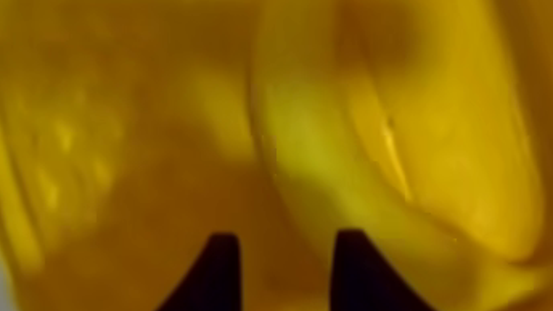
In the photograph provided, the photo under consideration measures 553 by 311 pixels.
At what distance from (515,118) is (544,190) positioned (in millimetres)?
28

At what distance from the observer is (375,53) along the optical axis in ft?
0.680

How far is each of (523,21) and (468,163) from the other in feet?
0.177

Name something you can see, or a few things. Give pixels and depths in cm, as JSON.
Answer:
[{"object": "banana", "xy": [323, 124], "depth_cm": 20.5}]

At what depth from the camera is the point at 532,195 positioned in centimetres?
20.5

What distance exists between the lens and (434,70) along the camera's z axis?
0.205 meters

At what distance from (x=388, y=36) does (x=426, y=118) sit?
0.031m

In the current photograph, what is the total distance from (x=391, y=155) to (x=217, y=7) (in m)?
0.080

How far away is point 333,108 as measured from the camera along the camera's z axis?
0.675ft

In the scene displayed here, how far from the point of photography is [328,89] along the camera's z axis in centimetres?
20.6

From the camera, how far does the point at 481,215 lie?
0.679 feet

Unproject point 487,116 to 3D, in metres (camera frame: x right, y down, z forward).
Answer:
(0.072, -0.013, 0.204)

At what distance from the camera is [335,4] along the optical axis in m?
0.207

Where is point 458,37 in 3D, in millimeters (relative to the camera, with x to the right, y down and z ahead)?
(62, -40, 203)

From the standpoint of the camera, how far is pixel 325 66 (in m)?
0.206
